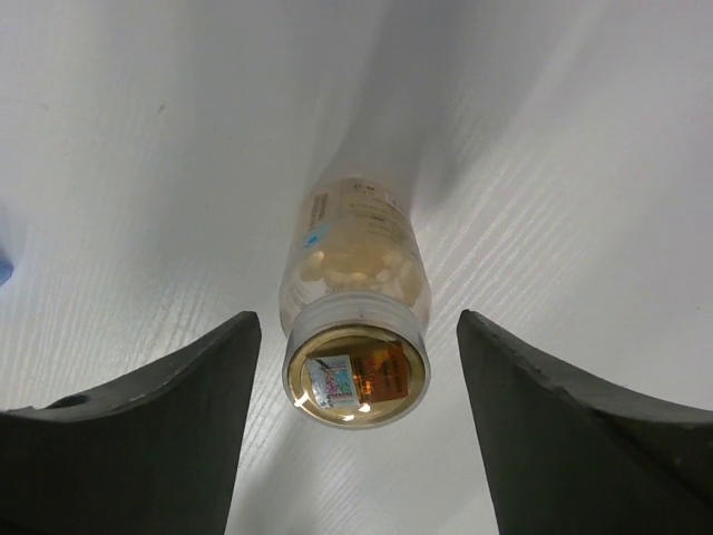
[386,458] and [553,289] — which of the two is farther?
[386,458]

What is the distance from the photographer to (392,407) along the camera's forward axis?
121 millimetres

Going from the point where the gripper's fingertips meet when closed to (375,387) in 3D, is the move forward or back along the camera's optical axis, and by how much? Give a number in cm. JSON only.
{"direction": "back", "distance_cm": 3.3}

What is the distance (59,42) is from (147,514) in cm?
16.8

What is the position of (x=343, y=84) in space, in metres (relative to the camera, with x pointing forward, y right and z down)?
(0.170, -0.006, -0.070)

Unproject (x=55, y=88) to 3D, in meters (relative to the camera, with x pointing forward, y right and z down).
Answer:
(0.168, -0.118, -0.067)

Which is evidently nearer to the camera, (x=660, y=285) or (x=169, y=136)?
(x=169, y=136)

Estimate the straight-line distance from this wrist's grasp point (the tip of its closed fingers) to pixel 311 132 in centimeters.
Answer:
7.8

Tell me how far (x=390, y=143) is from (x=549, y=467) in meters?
0.14

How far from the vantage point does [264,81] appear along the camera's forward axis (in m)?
0.17

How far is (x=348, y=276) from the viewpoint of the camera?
127mm

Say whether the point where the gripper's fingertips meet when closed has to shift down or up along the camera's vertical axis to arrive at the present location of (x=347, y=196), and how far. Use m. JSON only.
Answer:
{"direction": "up", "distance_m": 0.042}

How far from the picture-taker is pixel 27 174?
0.18 meters

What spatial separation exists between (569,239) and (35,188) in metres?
0.24

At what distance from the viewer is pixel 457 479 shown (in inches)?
11.64

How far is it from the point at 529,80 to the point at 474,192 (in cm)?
4.9

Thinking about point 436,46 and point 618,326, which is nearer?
point 436,46

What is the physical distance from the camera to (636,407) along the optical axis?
67mm

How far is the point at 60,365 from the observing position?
23.5 centimetres

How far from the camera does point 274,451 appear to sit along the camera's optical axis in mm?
274

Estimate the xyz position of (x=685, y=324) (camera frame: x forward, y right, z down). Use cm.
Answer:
(23.4, 17.9, 3.4)

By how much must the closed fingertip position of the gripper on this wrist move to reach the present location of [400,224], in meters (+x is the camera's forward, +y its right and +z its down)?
(0.013, 0.017, -0.031)

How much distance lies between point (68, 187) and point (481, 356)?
0.18 metres

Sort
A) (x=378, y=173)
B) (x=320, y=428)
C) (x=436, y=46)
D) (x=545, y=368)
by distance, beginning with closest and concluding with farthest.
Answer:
1. (x=545, y=368)
2. (x=436, y=46)
3. (x=378, y=173)
4. (x=320, y=428)

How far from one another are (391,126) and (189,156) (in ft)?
0.28

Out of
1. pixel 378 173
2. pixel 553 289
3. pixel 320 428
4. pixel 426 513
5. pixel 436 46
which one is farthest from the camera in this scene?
pixel 426 513

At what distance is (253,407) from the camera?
253mm
